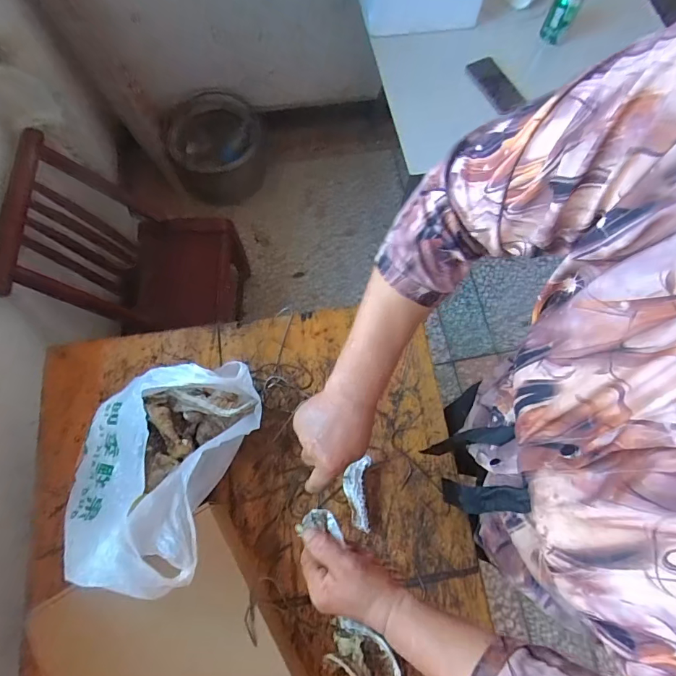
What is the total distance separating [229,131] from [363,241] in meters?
0.610

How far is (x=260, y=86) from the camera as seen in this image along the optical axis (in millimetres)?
1660

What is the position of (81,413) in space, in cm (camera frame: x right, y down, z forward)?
(-42.9, 12.8, 73.7)

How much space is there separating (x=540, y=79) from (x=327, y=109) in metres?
0.729

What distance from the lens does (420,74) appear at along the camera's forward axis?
1211 mm

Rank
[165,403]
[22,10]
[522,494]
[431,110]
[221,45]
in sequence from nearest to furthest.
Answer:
[522,494]
[165,403]
[22,10]
[431,110]
[221,45]

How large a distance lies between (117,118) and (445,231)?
53.28 inches

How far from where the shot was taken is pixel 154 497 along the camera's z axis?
543 mm

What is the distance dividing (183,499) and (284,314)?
1.197 ft

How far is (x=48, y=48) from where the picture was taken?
44.15 inches

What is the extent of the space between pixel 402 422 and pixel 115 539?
17.18 inches

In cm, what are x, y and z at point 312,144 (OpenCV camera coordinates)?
(-9.2, -72.2, 163.1)

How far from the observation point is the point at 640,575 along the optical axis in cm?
23.4

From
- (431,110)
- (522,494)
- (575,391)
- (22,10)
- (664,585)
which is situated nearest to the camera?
(664,585)

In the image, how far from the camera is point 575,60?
1376 millimetres

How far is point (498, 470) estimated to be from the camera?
0.419 meters

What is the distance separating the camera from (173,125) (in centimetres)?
148.3

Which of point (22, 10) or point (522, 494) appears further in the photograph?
point (22, 10)

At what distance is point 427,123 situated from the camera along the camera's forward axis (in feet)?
4.553

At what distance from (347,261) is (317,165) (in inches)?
15.60

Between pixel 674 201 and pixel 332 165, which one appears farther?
pixel 332 165

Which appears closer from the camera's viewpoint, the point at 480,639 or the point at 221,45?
the point at 480,639

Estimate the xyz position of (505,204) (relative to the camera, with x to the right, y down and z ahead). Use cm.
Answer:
(13.0, -10.3, 33.2)
